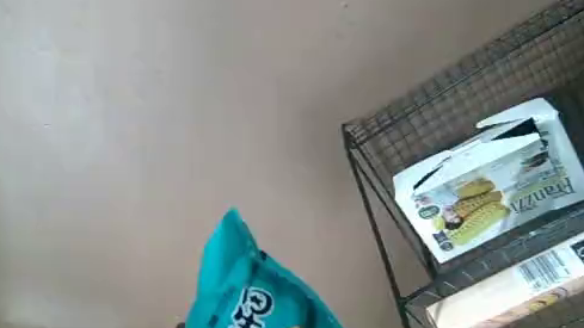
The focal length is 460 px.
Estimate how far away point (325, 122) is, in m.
0.48
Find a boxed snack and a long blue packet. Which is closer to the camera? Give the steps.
Boxed snack: pixel (517, 172), depth ≈ 41.0 cm
Long blue packet: pixel (254, 319), depth ≈ 11.3 cm
Compare the depths: 11.3 < 41.0
Answer: long blue packet
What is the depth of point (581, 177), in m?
0.42
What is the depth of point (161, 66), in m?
0.47
